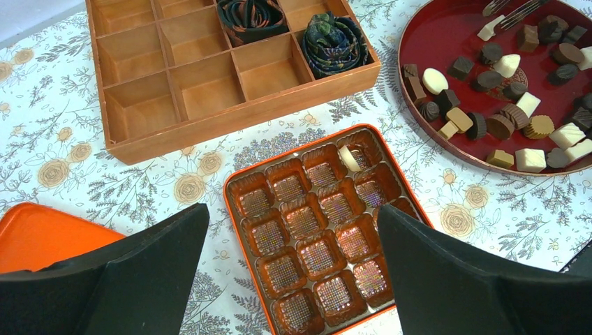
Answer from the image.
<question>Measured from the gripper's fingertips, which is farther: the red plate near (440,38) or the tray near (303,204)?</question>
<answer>The red plate</answer>
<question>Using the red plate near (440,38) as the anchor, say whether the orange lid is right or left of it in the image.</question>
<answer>Left</answer>
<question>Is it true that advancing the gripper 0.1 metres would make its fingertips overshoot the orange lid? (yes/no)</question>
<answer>Yes</answer>
